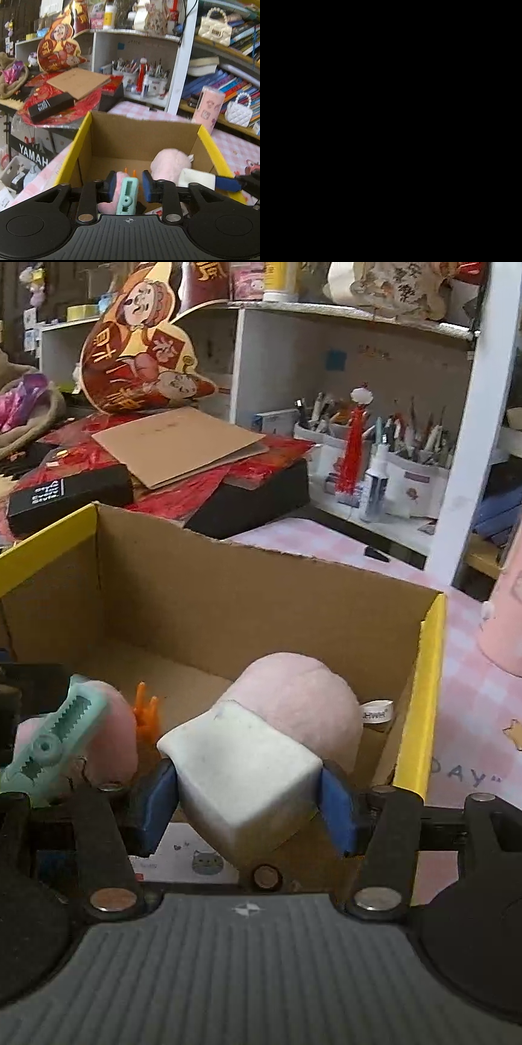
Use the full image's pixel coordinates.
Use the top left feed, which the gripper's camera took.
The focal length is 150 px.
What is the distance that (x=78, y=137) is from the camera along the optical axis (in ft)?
0.703

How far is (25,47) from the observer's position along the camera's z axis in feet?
2.725

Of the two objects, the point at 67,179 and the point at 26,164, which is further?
the point at 26,164

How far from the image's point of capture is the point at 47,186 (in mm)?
255

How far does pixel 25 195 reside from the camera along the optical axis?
0.734 ft

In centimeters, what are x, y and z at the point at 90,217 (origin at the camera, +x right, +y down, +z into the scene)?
(-1.8, 4.0, 5.8)

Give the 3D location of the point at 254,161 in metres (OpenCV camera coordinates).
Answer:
(0.456, 0.109, 0.394)

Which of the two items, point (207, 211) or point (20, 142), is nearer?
point (207, 211)

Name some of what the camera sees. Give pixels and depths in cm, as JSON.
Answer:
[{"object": "mint-green clip", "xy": [127, 196], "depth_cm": 19.2}, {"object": "cardboard box", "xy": [142, 136], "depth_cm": 31.1}]

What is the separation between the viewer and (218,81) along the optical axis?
0.539m

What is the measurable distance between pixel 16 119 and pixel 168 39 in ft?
2.200

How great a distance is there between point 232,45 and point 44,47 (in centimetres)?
84.4

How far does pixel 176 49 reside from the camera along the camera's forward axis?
705 millimetres

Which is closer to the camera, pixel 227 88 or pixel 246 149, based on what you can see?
pixel 246 149

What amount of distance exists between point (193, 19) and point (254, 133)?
53.9 cm

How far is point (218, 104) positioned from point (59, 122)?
499 millimetres

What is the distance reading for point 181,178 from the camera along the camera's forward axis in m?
0.188

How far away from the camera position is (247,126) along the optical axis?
51.2 centimetres
